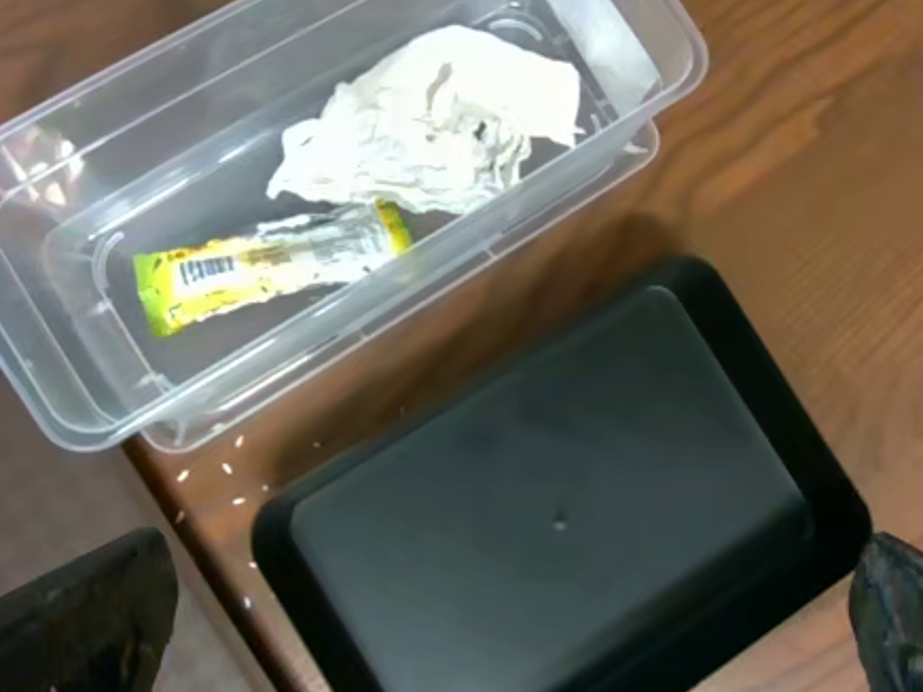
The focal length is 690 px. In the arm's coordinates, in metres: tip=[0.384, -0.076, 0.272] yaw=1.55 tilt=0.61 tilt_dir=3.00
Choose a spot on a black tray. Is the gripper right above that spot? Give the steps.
Black tray: at (540, 555)
Where the gripper would land: (463, 496)
Offset right in the picture ~ 0.042 m
Offset up in the picture ~ -0.031 m
Picture right, in the arm's axes = (cos(yaw), sin(yaw)) = (cos(1.55), sin(1.55)) = (0.021, 1.000)
Picture up, in the arm's axes = (-sin(yaw), cos(yaw)) = (-1.000, 0.021)
Move = offset right * picture right + offset up * picture up = 0.042 * (0.021, 1.000) + (-0.031) * (-1.000, 0.021) = (0.032, 0.041) m
Target = tip + move = (0.384, -0.076) + (0.032, 0.041) = (0.416, -0.035) m
Distance to move = sqrt(0.032**2 + 0.041**2) = 0.052 m
Lined up (within 0.02 m)? 0.052 >= 0.02, so no
